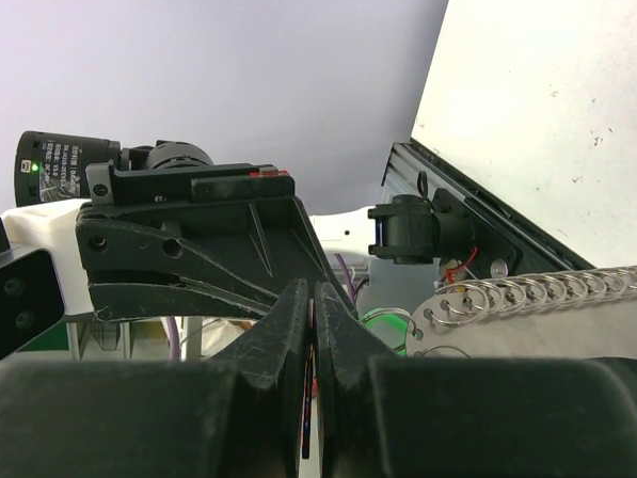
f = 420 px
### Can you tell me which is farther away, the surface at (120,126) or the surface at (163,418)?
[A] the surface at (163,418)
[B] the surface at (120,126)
B

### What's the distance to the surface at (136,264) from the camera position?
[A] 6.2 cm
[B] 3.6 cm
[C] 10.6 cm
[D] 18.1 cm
D

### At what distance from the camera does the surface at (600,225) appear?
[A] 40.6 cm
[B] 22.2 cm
A

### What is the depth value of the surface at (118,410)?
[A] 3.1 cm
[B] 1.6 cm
A

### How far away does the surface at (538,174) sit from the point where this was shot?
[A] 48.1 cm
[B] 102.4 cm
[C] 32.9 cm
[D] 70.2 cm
A

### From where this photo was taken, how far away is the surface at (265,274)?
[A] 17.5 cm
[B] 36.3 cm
A

